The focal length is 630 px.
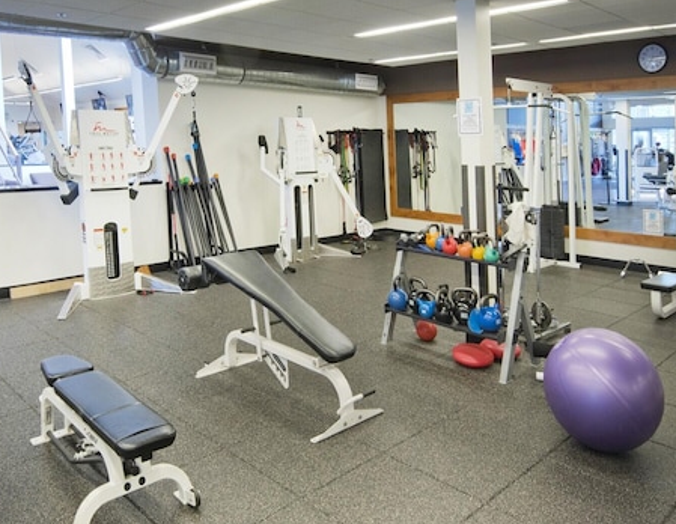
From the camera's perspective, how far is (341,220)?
949 centimetres

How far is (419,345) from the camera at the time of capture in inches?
176

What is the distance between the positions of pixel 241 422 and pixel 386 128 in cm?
717

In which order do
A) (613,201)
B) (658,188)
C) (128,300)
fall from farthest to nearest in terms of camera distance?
(613,201)
(658,188)
(128,300)

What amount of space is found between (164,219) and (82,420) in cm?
501

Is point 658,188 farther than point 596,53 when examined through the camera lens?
Yes

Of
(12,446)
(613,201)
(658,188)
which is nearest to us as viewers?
(12,446)

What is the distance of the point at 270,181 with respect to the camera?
829 cm

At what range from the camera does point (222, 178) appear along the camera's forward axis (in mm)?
7808

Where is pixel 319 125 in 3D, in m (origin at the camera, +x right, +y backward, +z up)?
(-0.26, -8.92, 1.94)

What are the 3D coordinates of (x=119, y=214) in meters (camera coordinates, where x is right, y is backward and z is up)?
(-2.09, -5.96, 0.46)

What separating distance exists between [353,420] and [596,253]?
527 cm

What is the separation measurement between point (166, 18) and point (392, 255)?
4023 mm

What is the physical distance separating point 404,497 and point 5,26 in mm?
5254

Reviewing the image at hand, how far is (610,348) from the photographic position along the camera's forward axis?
2.84 m

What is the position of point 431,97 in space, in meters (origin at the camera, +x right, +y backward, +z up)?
(1.32, -8.99, 2.35)

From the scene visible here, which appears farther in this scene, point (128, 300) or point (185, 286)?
point (128, 300)

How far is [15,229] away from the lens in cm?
616

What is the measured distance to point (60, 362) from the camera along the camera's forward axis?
2.95m

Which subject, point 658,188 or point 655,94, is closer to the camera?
point 655,94

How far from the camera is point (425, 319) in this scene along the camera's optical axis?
4265 mm

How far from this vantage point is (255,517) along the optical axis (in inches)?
95.0

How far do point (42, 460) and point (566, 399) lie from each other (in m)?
2.39
